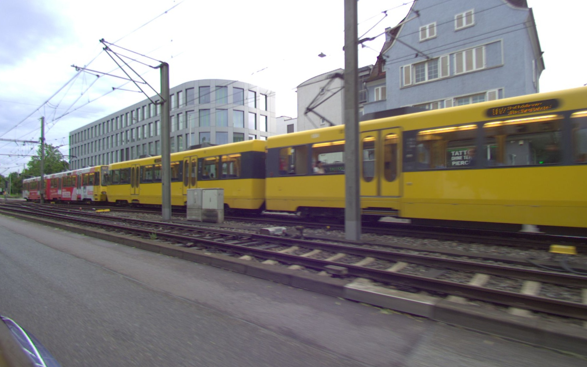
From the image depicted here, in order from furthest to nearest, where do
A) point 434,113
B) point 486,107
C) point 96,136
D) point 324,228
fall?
1. point 96,136
2. point 324,228
3. point 434,113
4. point 486,107

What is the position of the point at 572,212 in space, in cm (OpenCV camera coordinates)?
(596, 60, 702)

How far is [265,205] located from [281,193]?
869mm

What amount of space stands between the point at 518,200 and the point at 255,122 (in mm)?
48831

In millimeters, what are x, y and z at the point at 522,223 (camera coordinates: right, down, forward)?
(5360, 917, 7684)

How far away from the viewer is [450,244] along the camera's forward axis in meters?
8.27

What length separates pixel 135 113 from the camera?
63.4m

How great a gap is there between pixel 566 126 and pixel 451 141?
130 inches

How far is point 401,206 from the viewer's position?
31.3 feet

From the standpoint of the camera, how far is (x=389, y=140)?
9925mm

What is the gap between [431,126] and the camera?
355 inches

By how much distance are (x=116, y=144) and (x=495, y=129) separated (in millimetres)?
74601

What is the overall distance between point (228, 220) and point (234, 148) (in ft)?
10.6

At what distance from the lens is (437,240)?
902 centimetres

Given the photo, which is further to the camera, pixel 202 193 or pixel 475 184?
pixel 202 193

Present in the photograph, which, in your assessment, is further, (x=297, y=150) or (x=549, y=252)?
(x=297, y=150)

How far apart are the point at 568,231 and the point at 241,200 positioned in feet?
36.2

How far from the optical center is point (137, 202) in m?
22.0

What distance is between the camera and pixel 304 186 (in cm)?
1200

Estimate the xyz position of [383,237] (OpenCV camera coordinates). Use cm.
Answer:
(263, 153, 956)

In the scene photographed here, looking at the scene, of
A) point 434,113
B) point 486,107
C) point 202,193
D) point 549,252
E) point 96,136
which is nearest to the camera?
point 549,252

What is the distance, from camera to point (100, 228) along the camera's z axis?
1214 cm

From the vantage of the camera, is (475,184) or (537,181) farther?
(475,184)
